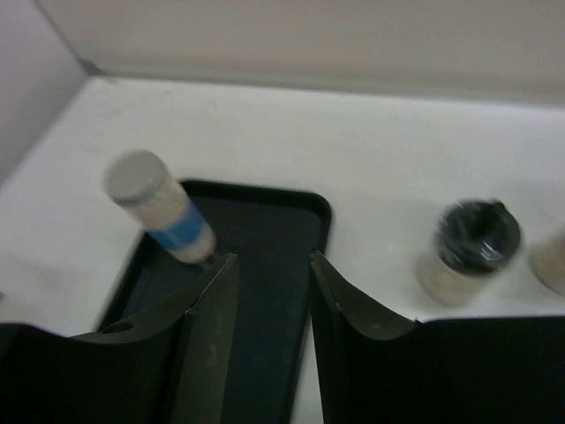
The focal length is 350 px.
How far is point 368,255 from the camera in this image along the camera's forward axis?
40.0 centimetres

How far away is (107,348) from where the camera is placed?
43mm

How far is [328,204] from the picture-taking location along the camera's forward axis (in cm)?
41.8

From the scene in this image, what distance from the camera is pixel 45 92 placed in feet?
2.229

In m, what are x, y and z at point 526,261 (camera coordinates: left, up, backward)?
(-0.257, -0.049, -0.364)

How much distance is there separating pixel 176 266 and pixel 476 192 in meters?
0.380

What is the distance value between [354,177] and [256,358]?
252 mm

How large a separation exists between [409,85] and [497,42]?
12.2 centimetres

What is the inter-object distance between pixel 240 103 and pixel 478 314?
45.1 centimetres

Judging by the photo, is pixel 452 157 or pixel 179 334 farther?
pixel 452 157

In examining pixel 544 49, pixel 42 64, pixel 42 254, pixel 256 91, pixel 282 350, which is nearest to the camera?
pixel 282 350

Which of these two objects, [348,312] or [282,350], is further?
[282,350]

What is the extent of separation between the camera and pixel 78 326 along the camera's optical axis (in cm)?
42.2

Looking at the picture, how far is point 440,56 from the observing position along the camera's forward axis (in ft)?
1.510

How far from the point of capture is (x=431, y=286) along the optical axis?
345mm

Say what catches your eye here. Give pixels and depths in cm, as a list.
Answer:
- tray [266,221]: 44.9 cm
- black-capped jar [467,246]: 27.3 cm

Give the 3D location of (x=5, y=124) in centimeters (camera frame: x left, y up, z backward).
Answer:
(50.6, 16.5, -62.3)

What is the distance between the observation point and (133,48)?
0.644 m
